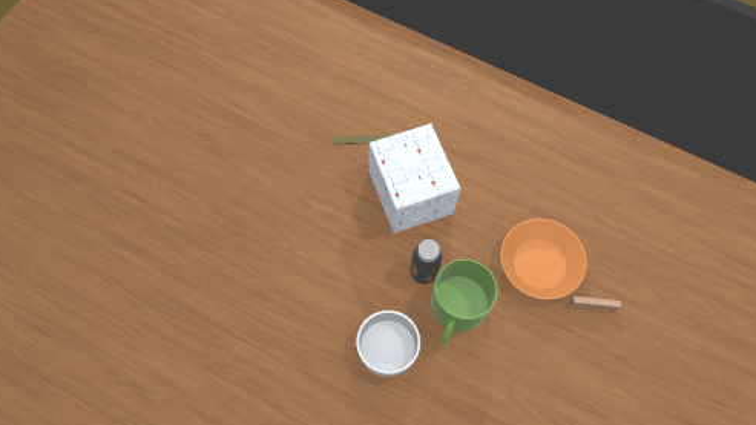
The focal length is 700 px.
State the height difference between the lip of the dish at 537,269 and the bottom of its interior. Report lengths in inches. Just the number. 1.0
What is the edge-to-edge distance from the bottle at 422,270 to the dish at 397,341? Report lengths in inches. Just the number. 2.5
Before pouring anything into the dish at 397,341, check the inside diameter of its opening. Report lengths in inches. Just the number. 3.2
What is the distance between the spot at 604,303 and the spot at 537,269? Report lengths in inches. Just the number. 4.3
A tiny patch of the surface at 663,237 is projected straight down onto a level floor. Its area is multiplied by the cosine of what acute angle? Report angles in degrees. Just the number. 0
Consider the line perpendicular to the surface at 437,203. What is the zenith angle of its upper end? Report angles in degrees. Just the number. 89
